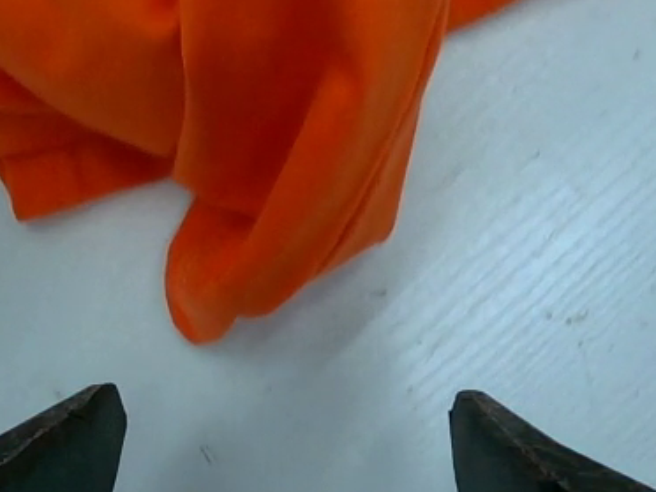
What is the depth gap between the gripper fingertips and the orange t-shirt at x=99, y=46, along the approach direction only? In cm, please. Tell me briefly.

About 3.8 centimetres.

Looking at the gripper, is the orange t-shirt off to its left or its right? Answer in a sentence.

I'd say left.

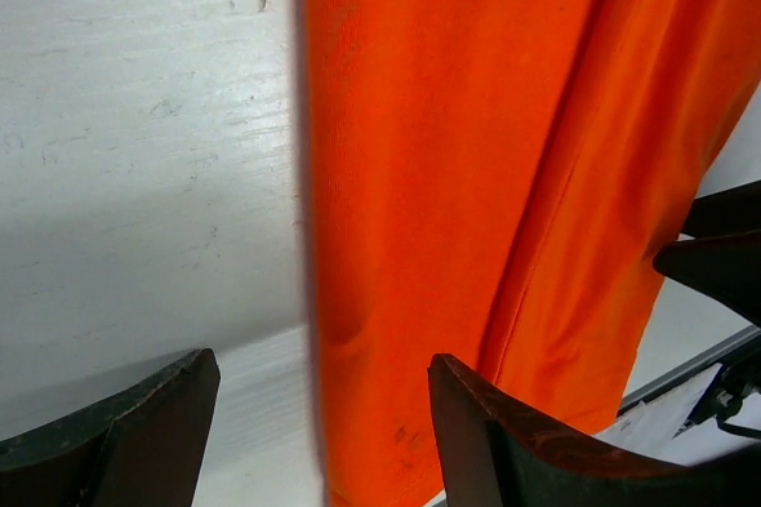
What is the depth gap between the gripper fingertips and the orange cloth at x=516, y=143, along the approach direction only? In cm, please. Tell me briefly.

About 6.2 centimetres.

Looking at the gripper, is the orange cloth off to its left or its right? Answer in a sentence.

I'd say right.

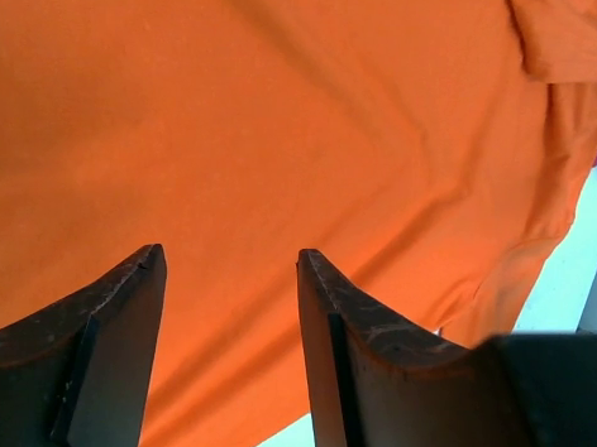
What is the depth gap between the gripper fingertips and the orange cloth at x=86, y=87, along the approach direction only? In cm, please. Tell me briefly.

About 6.6 centimetres.

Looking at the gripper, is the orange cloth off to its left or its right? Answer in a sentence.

I'd say left.

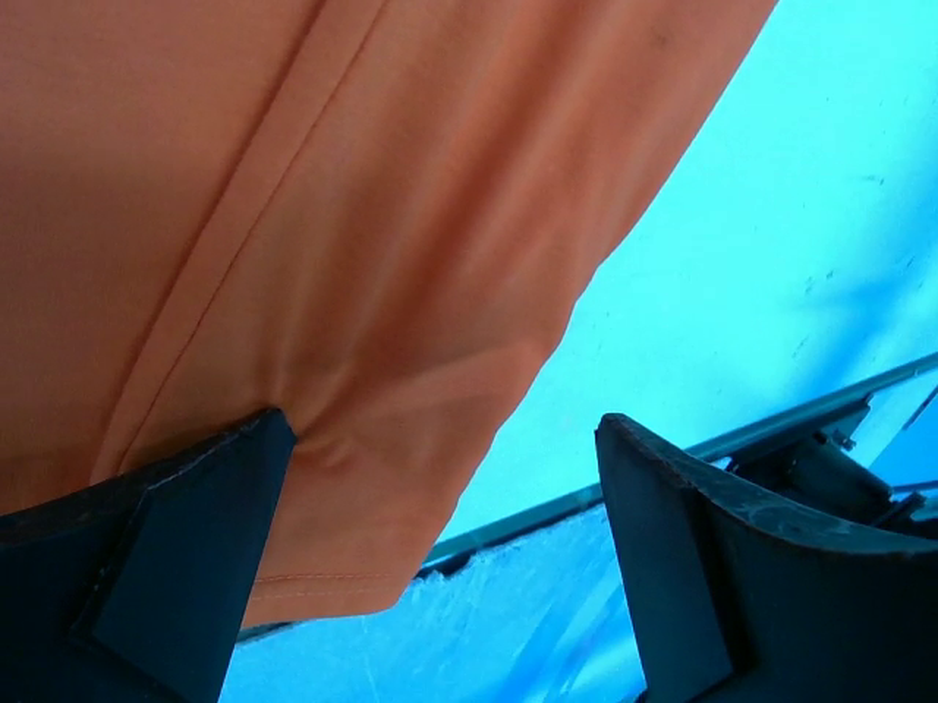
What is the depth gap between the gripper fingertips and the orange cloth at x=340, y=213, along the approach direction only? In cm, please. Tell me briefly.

About 2.1 centimetres.

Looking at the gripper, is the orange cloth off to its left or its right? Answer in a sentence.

I'd say left.

